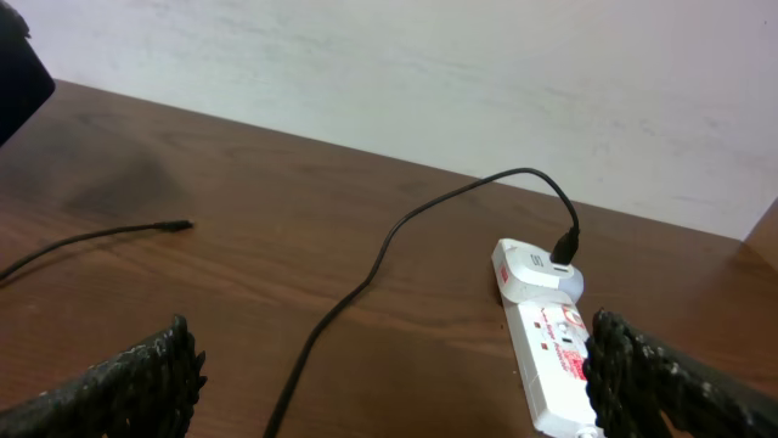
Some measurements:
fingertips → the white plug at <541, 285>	28 cm
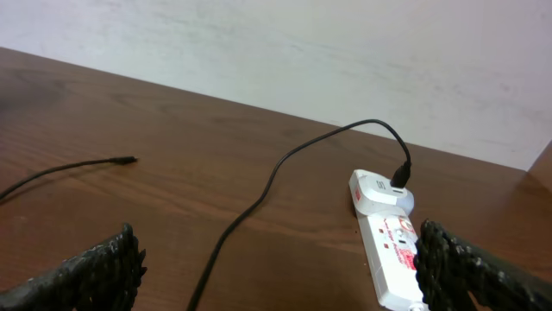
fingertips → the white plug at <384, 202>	28 cm
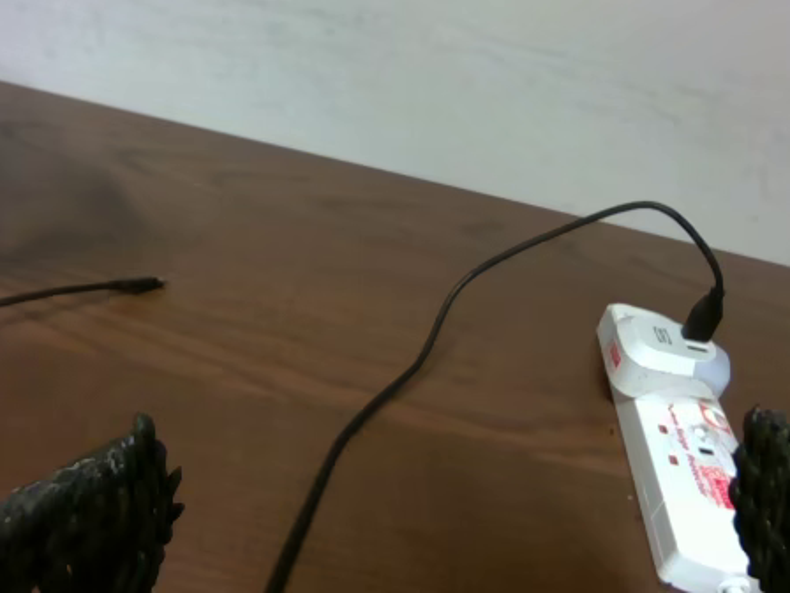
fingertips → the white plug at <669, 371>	28 cm
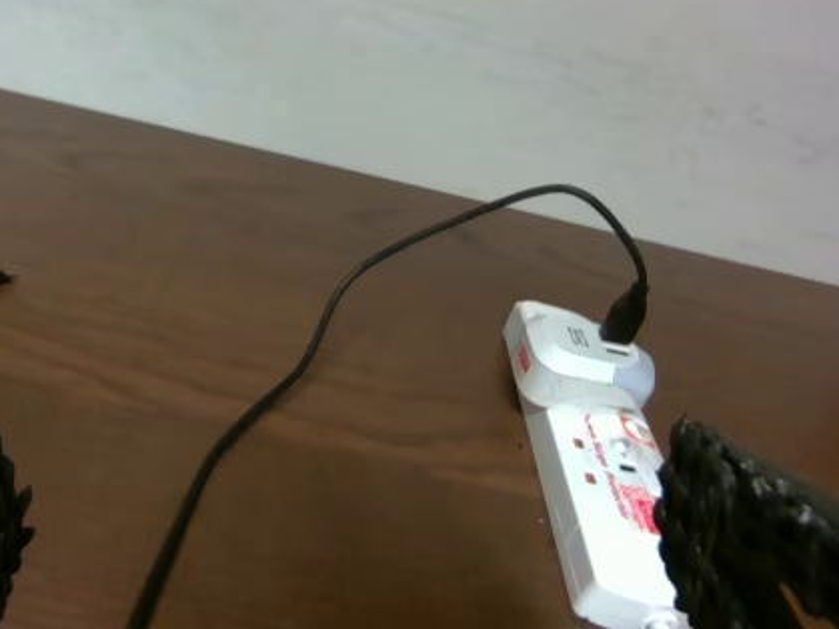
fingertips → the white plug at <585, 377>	28 cm
